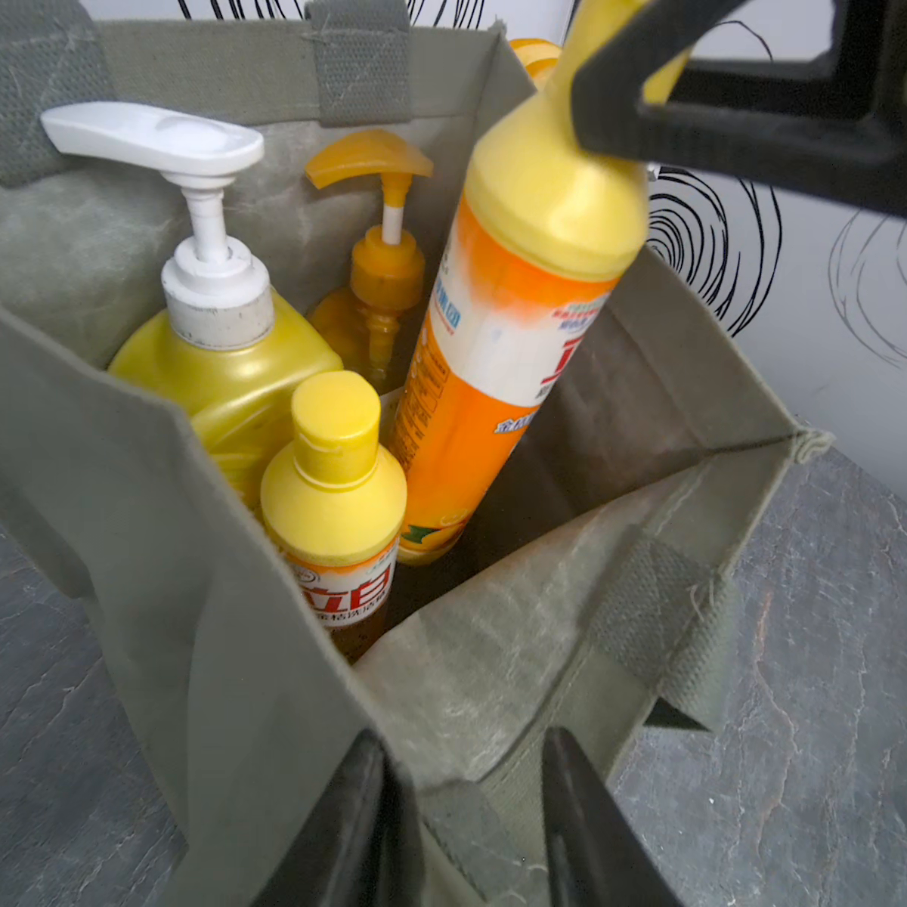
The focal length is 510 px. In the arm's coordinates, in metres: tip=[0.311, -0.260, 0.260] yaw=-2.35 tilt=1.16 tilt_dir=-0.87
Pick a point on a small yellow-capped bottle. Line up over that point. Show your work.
Small yellow-capped bottle: pixel (333, 487)
Spot straight below the gripper: (423, 792)
Error right in the picture ≈ -0.036 m
Error up in the picture ≈ 0.080 m
Picture right, in the arm's axes = (cos(yaw), sin(yaw)) = (cos(-2.35), sin(-2.35)) = (-0.703, -0.711)
Picture up, in the arm's axes = (-sin(yaw), cos(yaw)) = (0.711, -0.703)
Move = error right × picture right + error up × picture up = -0.036 × (-0.703, -0.711) + 0.080 × (0.711, -0.703) = (0.082, -0.031) m
Target = tip + move = (0.311, -0.260) + (0.082, -0.031) = (0.393, -0.291) m
Length of the move = √(0.082² + (-0.031)²) = 0.088 m
Already lined up (within 0.02 m)? 0.088 ≥ 0.02, so no
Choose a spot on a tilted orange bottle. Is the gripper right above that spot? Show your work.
Tilted orange bottle: pixel (495, 354)
Spot straight below the gripper: (423, 792)
Error right in the picture ≈ 0.010 m
Error up in the picture ≈ 0.102 m
Picture right, in the arm's axes = (cos(yaw), sin(yaw)) = (cos(-2.35), sin(-2.35)) = (-0.703, -0.711)
Picture up, in the arm's axes = (-sin(yaw), cos(yaw)) = (0.711, -0.703)
Move = error right × picture right + error up × picture up = 0.010 × (-0.703, -0.711) + 0.102 × (0.711, -0.703) = (0.065, -0.079) m
Target = tip + move = (0.311, -0.260) + (0.065, -0.079) = (0.376, -0.339) m
Length of the move = √(0.065² + (-0.079)²) = 0.102 m
Lined up (within 0.02 m)? 0.102 ≥ 0.02, so no
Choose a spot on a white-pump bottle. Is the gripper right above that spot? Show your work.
White-pump bottle: pixel (228, 370)
Spot straight below the gripper: (423, 792)
Error right in the picture ≈ -0.079 m
Error up in the picture ≈ 0.119 m
Picture right, in the arm's axes = (cos(yaw), sin(yaw)) = (cos(-2.35), sin(-2.35)) = (-0.703, -0.711)
Picture up, in the arm's axes = (-sin(yaw), cos(yaw)) = (0.711, -0.703)
Move = error right × picture right + error up × picture up = -0.079 × (-0.703, -0.711) + 0.119 × (0.711, -0.703) = (0.140, -0.027) m
Target = tip + move = (0.311, -0.260) + (0.140, -0.027) = (0.451, -0.287) m
Length of the move = √(0.140² + (-0.027)²) = 0.143 m
Lined up (within 0.02 m)? 0.143 ≥ 0.02, so no
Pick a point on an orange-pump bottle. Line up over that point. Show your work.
Orange-pump bottle: pixel (369, 307)
Spot straight below the gripper: (423, 792)
Error right in the picture ≈ -0.036 m
Error up in the picture ≈ 0.190 m
Picture right, in the arm's axes = (cos(yaw), sin(yaw)) = (cos(-2.35), sin(-2.35)) = (-0.703, -0.711)
Picture up, in the arm's axes = (-sin(yaw), cos(yaw)) = (0.711, -0.703)
Move = error right × picture right + error up × picture up = -0.036 × (-0.703, -0.711) + 0.190 × (0.711, -0.703) = (0.160, -0.108) m
Target = tip + move = (0.311, -0.260) + (0.160, -0.108) = (0.471, -0.368) m
Length of the move = √(0.160² + (-0.108)²) = 0.193 m
Already lined up (within 0.02 m)? 0.193 ≥ 0.02, so no
